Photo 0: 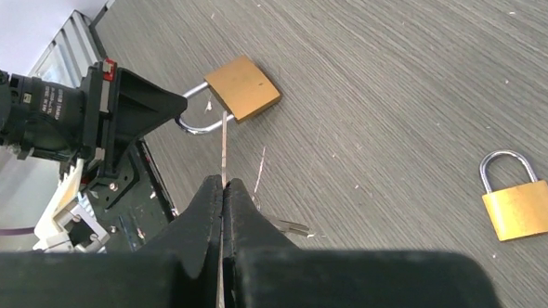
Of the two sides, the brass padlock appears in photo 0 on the right.
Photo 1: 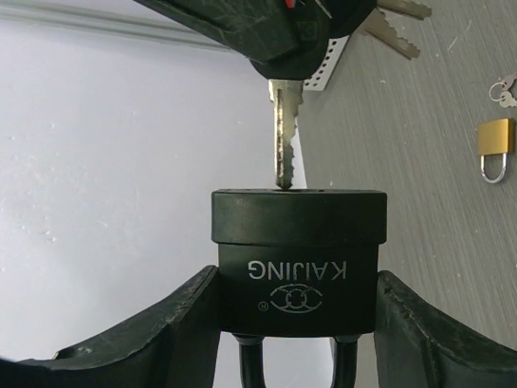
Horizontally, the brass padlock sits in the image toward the right.
